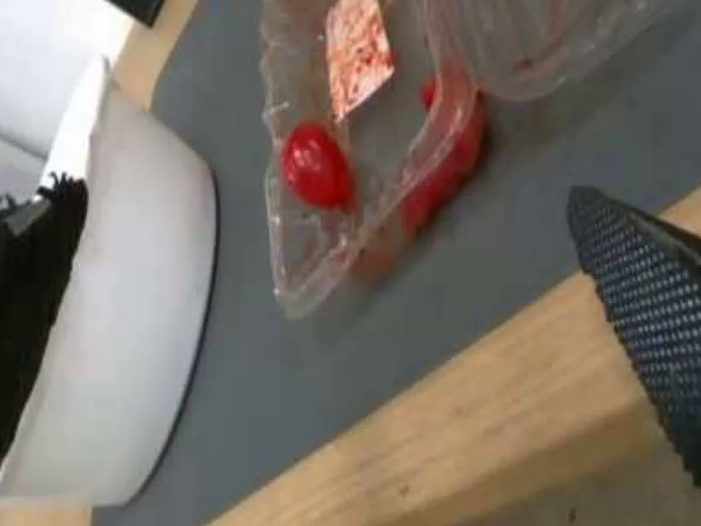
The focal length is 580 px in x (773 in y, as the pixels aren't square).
Is point x=57, y=447 in excess of 0.2 metres from the lens?
yes

is point x=485, y=291 closer than 0.1 metres to the camera
no

What's the depth to point x=537, y=350?
0.170 metres

Now find how far point x=25, y=99 is from point x=485, y=291.
0.987 metres

